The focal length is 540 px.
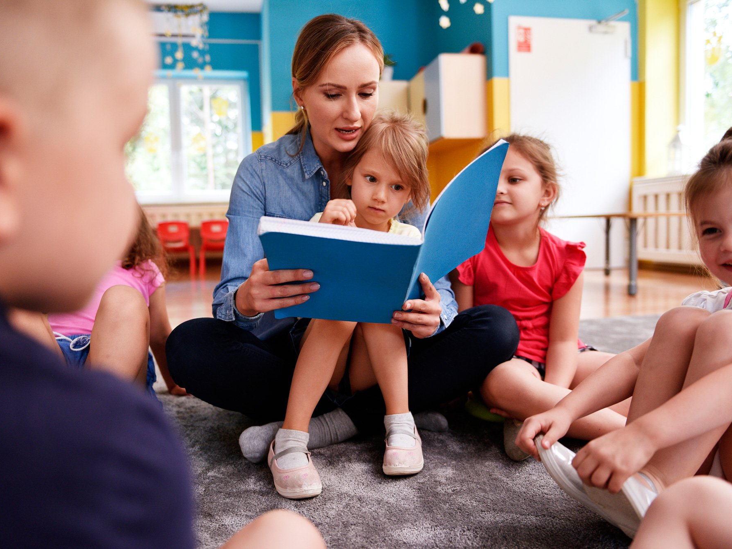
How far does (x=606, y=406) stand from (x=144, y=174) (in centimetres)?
579

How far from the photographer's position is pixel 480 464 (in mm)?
950

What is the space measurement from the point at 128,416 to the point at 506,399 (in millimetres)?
878

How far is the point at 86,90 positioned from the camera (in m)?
0.26

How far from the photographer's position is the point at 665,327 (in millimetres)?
728

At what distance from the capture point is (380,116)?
114 cm

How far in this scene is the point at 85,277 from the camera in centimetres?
27

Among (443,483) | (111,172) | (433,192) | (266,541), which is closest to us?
(111,172)

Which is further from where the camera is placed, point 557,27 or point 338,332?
point 557,27

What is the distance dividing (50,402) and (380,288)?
563 mm

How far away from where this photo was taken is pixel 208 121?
5.84m

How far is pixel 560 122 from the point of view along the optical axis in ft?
13.7

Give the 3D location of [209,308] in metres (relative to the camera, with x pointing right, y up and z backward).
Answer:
(-0.82, -0.18, -2.86)

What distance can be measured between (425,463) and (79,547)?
780 mm

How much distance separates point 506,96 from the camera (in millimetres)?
4128

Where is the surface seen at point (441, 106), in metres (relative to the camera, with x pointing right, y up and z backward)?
(0.58, 1.29, -4.15)

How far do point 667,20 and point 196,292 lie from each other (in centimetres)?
409

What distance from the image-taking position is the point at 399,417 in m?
0.98

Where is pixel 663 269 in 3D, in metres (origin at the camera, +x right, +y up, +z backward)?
(2.34, 0.04, -4.23)

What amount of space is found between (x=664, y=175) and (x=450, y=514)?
4210 millimetres

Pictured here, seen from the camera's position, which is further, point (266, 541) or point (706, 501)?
point (706, 501)

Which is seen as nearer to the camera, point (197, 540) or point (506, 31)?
point (197, 540)

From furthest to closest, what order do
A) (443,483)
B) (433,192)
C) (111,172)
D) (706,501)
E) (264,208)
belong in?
(433,192) > (264,208) > (443,483) > (706,501) > (111,172)
